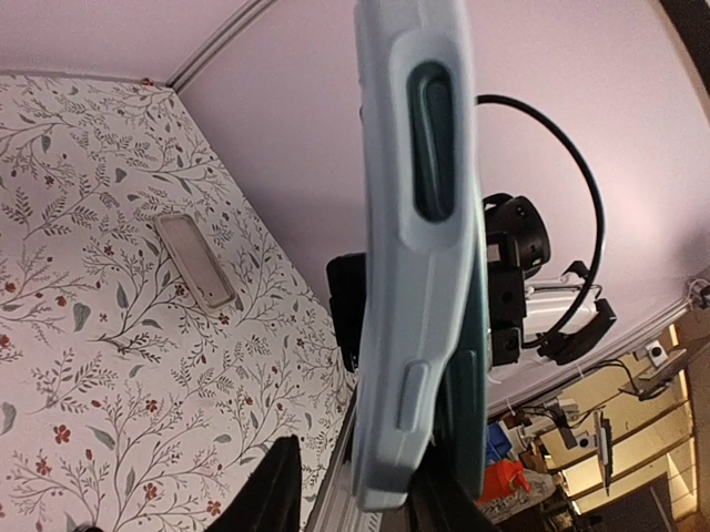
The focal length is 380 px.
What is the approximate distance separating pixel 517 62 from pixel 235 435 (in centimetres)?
74.4

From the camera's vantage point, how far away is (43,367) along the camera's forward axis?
0.25 meters

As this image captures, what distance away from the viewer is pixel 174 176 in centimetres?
55.2

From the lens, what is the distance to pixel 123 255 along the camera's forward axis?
39.1cm

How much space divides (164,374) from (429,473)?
0.37 meters

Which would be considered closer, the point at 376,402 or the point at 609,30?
the point at 376,402

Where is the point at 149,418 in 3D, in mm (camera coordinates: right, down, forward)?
(-200, 155, 315)

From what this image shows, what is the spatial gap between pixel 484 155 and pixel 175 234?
0.54m

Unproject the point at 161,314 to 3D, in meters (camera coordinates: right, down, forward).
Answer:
(-0.222, 0.062, 0.402)

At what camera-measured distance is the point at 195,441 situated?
34.6 cm

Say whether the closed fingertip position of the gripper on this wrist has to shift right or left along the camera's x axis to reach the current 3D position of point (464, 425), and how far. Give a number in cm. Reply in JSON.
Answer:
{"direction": "right", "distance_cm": 2.2}

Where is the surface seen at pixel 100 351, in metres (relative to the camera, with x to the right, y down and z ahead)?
(-0.245, 0.089, 0.307)

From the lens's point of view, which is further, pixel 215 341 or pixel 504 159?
pixel 504 159

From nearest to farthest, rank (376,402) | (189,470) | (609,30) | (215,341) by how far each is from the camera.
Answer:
(376,402), (189,470), (215,341), (609,30)

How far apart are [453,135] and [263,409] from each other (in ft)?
1.58

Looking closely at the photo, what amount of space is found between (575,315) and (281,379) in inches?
15.77

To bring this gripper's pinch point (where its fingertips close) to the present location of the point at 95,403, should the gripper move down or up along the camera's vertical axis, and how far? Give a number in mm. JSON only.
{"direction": "down", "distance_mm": 78}

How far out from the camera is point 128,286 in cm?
37.7

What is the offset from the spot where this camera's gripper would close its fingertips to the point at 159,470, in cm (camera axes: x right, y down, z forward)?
(-18.3, 14.7, 19.6)

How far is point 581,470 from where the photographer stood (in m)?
3.29

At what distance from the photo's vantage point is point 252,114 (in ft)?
2.33

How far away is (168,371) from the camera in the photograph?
36.7 centimetres

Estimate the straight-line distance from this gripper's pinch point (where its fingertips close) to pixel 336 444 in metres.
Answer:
0.50

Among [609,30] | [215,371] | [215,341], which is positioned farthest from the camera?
[609,30]

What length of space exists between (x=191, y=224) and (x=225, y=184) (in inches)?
6.84

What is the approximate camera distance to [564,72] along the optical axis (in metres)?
0.57
